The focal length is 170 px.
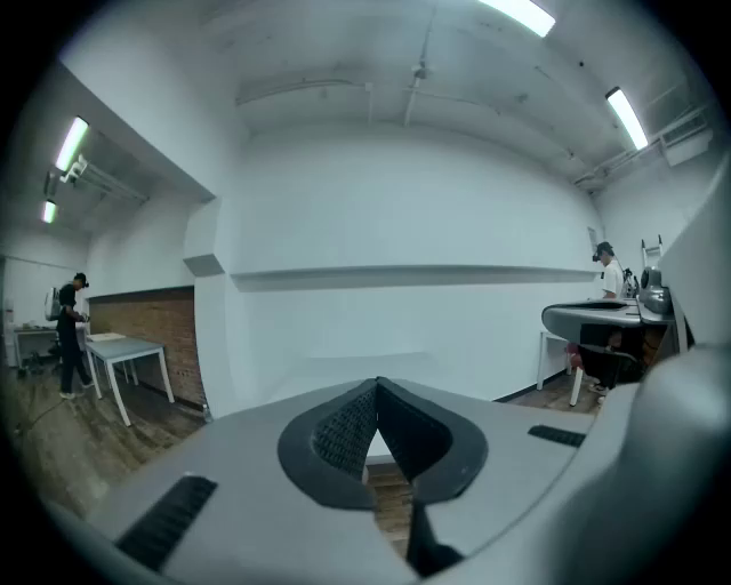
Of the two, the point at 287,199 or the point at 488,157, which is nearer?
the point at 287,199

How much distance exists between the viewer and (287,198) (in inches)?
49.48

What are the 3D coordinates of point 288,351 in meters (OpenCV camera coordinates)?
(-0.713, 0.504, 1.352)

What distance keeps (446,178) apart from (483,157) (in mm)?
731

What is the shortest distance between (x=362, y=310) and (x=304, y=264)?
23.03 inches

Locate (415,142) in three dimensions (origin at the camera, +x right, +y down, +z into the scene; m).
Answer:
(0.432, -1.506, 1.381)

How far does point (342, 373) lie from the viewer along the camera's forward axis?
105.0cm

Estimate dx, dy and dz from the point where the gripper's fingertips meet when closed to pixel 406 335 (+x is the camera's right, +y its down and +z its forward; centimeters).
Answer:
(28.3, 31.2, 132.1)

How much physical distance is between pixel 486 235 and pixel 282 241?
1.76 meters

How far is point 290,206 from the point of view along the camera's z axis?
125.7 cm

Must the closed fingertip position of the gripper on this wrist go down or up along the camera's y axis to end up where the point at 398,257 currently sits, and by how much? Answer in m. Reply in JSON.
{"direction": "up", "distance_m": 0.322}

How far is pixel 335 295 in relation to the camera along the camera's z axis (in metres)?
1.39

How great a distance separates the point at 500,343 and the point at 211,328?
2719 mm

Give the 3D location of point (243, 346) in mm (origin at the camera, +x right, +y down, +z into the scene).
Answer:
(-1147, 487, 1306)

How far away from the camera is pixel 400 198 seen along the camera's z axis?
1331 mm

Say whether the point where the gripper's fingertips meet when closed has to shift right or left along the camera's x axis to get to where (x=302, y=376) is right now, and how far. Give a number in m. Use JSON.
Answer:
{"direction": "left", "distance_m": 0.444}

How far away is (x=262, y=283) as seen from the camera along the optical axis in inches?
53.10

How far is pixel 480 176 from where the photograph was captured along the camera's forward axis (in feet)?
4.67

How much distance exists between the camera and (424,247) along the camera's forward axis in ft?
4.35

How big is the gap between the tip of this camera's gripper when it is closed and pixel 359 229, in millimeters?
1305

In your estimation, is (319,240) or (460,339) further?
(460,339)

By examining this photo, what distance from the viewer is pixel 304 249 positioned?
1250 millimetres

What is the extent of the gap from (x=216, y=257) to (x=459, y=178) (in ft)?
7.36

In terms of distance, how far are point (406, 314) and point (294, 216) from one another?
1.23m
